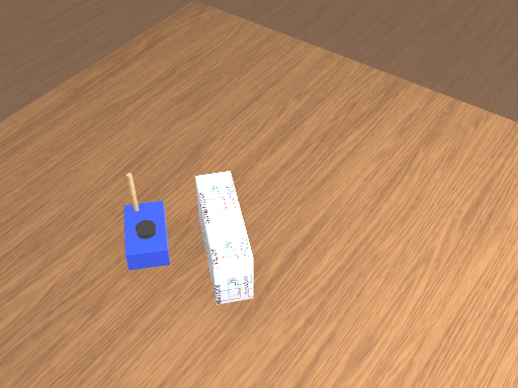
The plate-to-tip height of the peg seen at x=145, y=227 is 0.6 centimeters.
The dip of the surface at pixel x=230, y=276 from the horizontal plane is 90°.
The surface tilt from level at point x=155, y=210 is 0°.
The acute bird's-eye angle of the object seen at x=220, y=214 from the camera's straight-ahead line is 12°.
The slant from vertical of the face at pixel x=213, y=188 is 90°.
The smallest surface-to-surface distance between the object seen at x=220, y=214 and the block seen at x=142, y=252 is 4.1 centimeters.
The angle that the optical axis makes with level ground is 46°.
